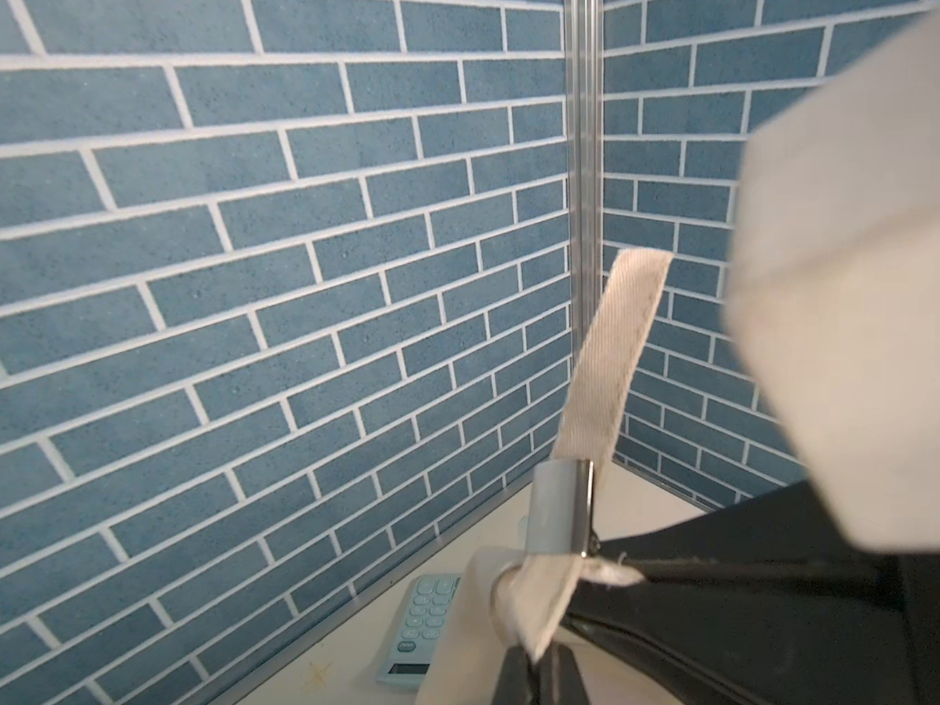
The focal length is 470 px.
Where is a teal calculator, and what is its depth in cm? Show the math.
Location: (420, 618)
Opposite edges: (397, 687), (438, 574)
Size in pixels = sqrt((438 - 397)**2 + (687 - 574)**2) = 120 px
True size ~ 12.3 cm
Distance = focal length * true size / size in pixels = 470 * 12.3 / 120 = 48.2 cm
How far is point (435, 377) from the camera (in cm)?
57.6
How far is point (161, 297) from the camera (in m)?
0.36
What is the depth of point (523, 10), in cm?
50.9
